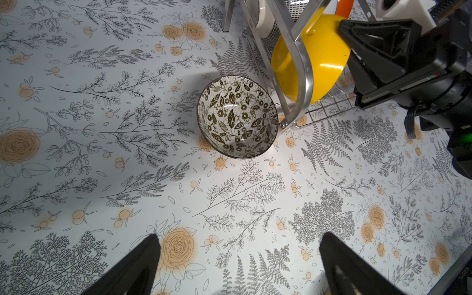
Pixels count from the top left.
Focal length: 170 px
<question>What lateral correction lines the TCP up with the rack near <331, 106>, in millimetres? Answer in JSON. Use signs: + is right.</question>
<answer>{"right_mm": 210}</answer>
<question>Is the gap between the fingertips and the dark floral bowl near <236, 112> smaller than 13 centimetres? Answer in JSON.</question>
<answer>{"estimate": false}</answer>
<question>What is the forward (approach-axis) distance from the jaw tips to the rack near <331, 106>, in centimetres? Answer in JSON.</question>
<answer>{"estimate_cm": 30.8}</answer>
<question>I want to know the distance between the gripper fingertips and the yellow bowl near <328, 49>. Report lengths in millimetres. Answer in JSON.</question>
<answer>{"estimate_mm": 200}</answer>
